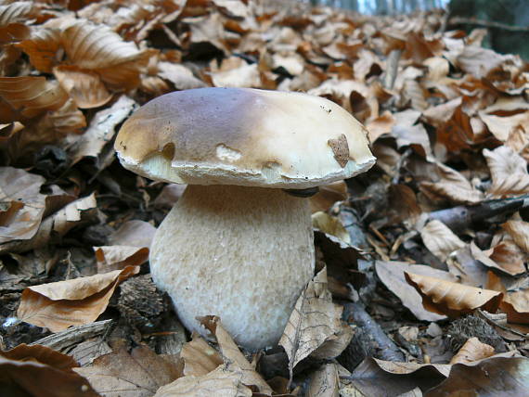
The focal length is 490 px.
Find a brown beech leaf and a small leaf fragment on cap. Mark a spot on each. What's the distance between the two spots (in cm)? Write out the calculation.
Brown beech leaf: pixel (70, 300), depth: about 22.4 cm
Small leaf fragment on cap: pixel (340, 149), depth: about 19.5 cm
Offset across the image: about 13.5 cm
Depth offset = 22.4 - 19.5 = 2.9 cm
Straight-line distance = sqrt(offset across the image^2 + depth offset^2) = sqrt(13.5^2 + 2.9^2) = 13.8 cm
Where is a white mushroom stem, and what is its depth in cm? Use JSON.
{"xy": [236, 258], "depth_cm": 22.2}
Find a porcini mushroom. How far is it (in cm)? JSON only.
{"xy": [239, 198], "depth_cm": 22.6}
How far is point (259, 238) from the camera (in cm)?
22.5
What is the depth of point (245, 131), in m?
0.189
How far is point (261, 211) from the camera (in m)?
0.227
